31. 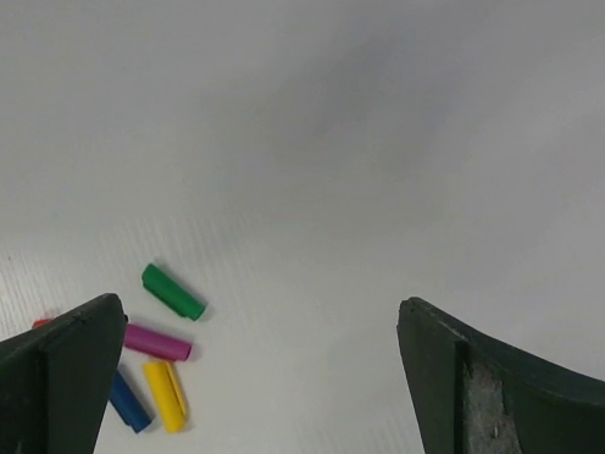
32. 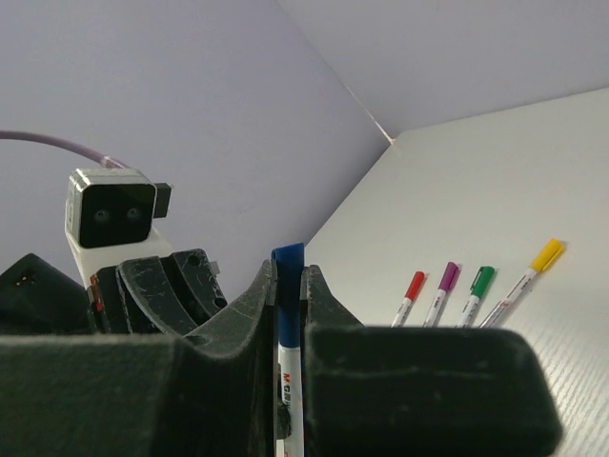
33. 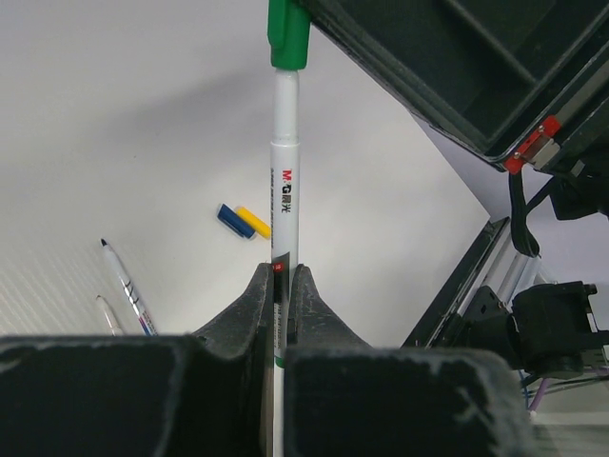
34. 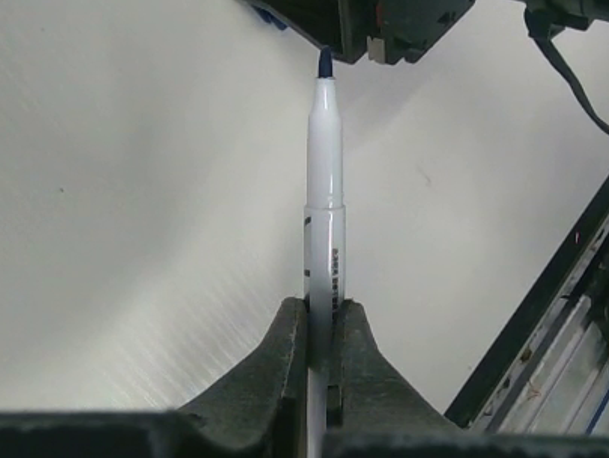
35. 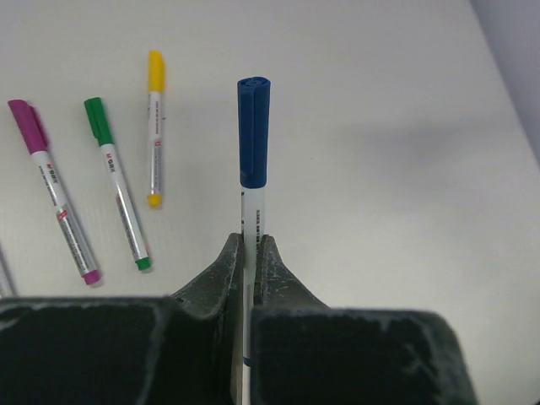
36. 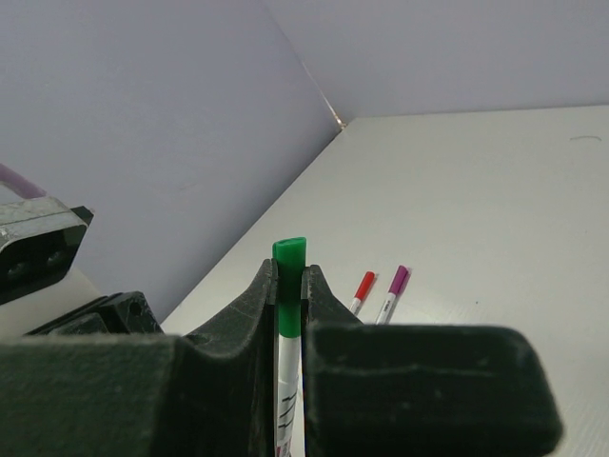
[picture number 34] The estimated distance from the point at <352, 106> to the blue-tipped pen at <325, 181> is 0.15 m.
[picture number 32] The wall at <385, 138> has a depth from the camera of 0.94 m.
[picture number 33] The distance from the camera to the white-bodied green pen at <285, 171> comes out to 0.12 m.
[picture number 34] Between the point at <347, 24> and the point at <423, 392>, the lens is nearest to the point at <347, 24>.
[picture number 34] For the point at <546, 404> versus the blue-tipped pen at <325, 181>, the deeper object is the point at <546, 404>.
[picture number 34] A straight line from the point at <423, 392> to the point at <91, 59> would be 0.21 m long.
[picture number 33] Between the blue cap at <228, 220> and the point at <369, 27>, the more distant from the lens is the blue cap at <228, 220>.
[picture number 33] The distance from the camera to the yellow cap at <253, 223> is 0.37 m.
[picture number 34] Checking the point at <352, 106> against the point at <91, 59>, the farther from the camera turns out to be the point at <352, 106>.
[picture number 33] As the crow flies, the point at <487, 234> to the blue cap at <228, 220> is 0.45 m.
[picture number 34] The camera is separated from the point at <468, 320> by 0.31 m.
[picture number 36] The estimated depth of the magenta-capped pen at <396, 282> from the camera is 0.46 m.
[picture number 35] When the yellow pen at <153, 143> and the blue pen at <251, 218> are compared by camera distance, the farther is the yellow pen.
